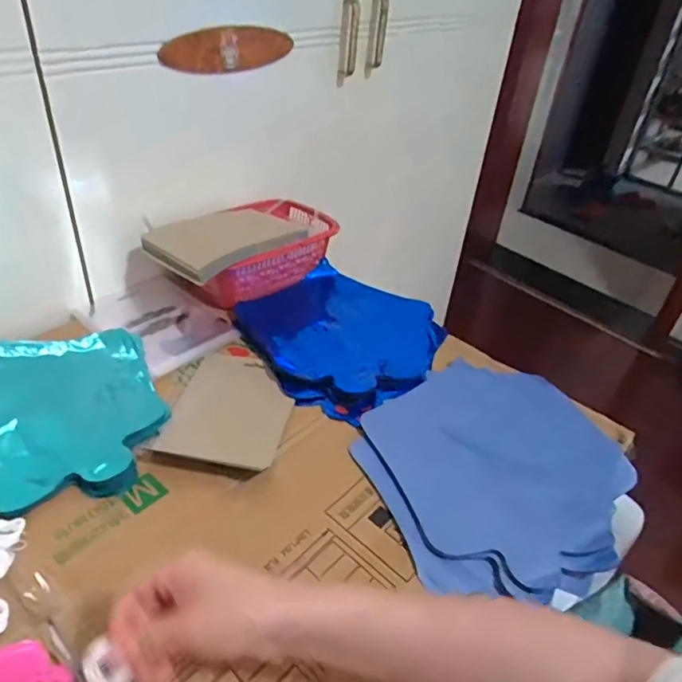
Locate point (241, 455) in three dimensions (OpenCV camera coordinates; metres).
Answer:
(-0.092, 0.106, 0.520)

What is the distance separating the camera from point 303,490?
50.6cm

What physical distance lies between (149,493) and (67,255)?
33.9 cm

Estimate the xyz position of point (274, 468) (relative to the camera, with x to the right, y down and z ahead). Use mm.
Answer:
(-62, 119, 519)

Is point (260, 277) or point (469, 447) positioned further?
point (260, 277)

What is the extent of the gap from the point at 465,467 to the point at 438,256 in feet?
2.572

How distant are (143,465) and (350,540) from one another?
19.7 centimetres

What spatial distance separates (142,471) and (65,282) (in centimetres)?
30.2

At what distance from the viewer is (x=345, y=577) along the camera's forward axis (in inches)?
17.63

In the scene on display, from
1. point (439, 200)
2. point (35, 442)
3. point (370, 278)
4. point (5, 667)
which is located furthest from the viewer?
point (370, 278)

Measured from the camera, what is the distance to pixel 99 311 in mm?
731

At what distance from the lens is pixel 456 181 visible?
3.510 feet

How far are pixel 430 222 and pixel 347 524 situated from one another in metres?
0.818

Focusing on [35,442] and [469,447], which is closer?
[35,442]

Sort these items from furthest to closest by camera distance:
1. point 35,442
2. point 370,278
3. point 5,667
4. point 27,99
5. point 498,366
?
point 370,278, point 498,366, point 27,99, point 35,442, point 5,667

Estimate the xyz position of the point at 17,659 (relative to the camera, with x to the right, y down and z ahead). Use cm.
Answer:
(-21.1, 20.8, 36.6)

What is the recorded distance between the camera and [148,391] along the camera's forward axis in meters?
0.573

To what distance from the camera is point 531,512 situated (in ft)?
1.746

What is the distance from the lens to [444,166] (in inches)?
40.87

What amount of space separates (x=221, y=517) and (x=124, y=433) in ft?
0.413

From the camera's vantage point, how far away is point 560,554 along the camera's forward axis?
480 mm

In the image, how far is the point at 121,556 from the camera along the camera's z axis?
441mm
